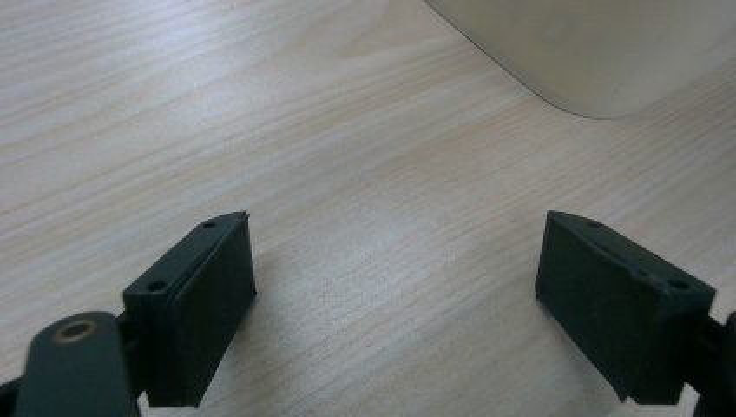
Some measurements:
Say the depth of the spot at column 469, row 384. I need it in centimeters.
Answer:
9.4 centimeters
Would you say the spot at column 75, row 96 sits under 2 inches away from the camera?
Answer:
no
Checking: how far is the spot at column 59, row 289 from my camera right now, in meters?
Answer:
0.103 meters
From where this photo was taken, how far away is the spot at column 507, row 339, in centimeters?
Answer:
9.9 centimeters
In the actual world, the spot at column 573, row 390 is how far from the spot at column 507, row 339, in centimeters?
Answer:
1.9 centimeters
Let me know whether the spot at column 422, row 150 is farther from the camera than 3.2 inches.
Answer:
yes
